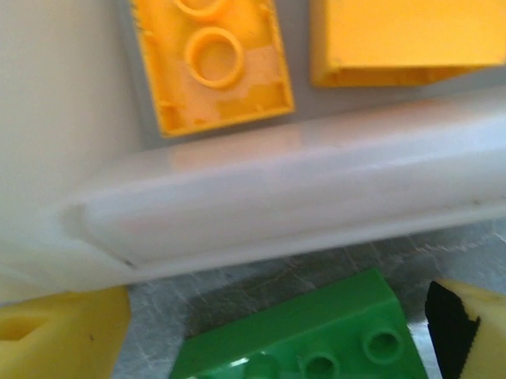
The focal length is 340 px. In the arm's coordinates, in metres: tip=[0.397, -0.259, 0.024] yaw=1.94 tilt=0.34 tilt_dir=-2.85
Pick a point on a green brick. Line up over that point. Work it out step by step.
Green brick: at (316, 341)
Where the gripper would land: (271, 286)
Error right in the image ≈ 0.011 m
Error up in the image ≈ -0.005 m
Image right, in the arm's axes = (cos(yaw), sin(yaw)) = (cos(1.94), sin(1.94)) = (-0.361, 0.933)
Image up, in the arm's axes = (-sin(yaw), cos(yaw)) = (-0.933, -0.361)
Move = error right · image right + error up · image up = 0.011 · (-0.361, 0.933) + (-0.005) · (-0.933, -0.361) = (0.001, 0.012) m
New position = tip + move = (0.397, -0.259) + (0.001, 0.012) = (0.398, -0.247) m
Length of the move = √(0.001² + 0.012²) = 0.012 m
Lined up already (within 0.02 m)? 0.012 < 0.02, so yes
